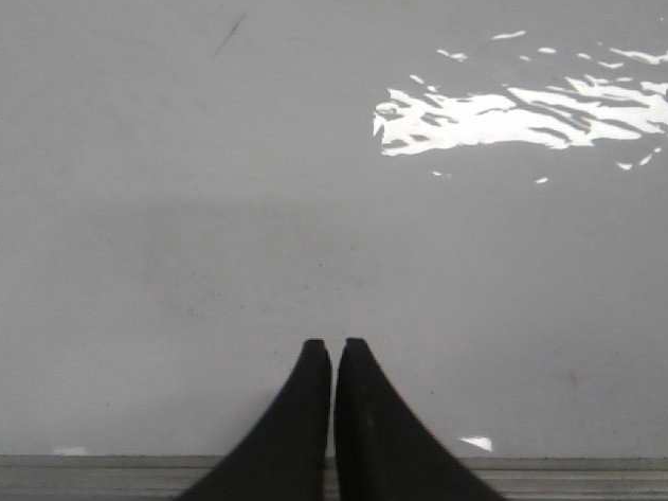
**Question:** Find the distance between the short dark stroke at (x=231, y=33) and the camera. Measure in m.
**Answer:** 0.175 meters, roughly.

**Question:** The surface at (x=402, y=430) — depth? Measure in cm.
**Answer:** I'd say 7.9 centimeters.

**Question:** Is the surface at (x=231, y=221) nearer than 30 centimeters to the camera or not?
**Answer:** Yes.

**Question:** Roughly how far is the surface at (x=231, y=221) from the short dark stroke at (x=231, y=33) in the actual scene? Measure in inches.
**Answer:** 2.6 inches or so.

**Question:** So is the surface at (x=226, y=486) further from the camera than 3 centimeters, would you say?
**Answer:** Yes.

